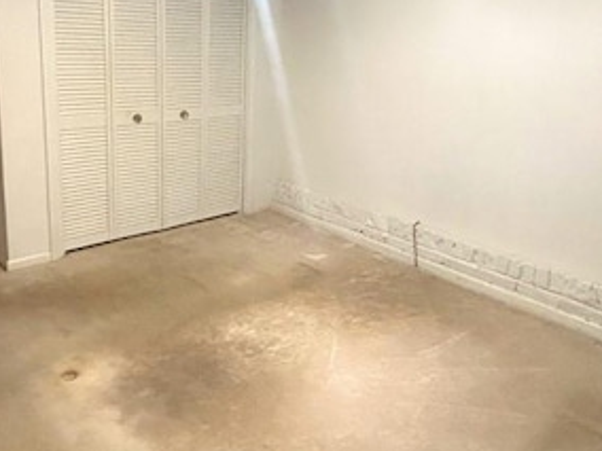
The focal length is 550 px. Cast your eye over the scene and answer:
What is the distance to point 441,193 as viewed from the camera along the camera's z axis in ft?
11.4

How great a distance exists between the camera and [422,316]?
3073 mm

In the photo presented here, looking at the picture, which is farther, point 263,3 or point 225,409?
point 263,3

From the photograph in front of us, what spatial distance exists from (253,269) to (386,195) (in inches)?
41.4

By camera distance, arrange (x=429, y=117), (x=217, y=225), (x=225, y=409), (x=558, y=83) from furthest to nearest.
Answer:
(x=217, y=225)
(x=429, y=117)
(x=558, y=83)
(x=225, y=409)

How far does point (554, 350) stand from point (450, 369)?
1.92ft

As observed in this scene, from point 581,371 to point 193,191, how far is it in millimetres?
2691

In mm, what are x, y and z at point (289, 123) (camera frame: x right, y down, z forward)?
(-101, -845, 4311)

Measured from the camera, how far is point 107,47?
3.28 metres

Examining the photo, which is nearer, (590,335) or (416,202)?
(590,335)

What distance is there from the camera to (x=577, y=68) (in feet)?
8.98

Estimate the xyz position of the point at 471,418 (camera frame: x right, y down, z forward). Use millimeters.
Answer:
(665, 730, 2328)

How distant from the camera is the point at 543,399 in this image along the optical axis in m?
2.47

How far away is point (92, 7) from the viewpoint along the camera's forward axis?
10.3 ft

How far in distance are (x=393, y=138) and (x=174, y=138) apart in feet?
5.03

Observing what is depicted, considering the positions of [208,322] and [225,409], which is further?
[208,322]

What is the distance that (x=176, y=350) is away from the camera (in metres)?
2.62

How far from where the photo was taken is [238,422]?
2208 millimetres

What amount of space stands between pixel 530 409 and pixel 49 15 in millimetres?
3126

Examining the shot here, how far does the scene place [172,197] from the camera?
3.99 m

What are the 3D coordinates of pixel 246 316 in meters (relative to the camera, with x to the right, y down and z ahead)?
(-0.29, 0.45, 2.95)

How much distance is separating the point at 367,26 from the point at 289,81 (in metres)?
0.85

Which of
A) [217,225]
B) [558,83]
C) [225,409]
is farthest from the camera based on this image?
[217,225]
